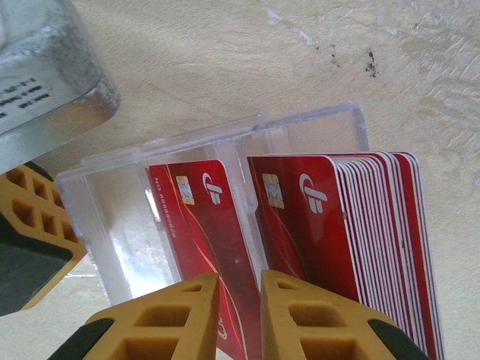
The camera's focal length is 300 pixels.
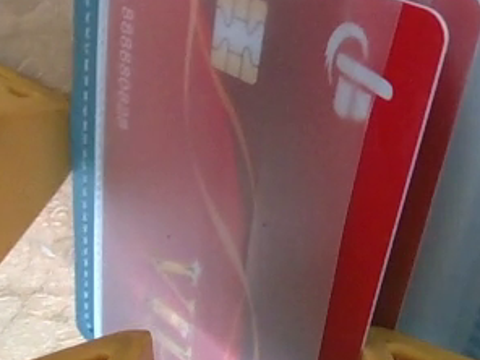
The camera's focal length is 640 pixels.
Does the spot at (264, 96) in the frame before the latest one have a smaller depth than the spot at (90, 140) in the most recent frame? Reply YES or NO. NO.
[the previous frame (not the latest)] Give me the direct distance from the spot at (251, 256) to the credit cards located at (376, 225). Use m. 0.036 m.
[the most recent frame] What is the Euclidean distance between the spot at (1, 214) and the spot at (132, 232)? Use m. 0.021 m.
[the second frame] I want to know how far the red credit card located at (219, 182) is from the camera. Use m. 0.091 m.
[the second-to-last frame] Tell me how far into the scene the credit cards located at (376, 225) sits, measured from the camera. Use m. 0.070 m.
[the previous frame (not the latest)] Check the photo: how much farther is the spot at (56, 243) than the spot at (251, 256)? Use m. 0.025 m.
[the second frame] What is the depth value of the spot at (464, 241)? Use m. 0.090 m.
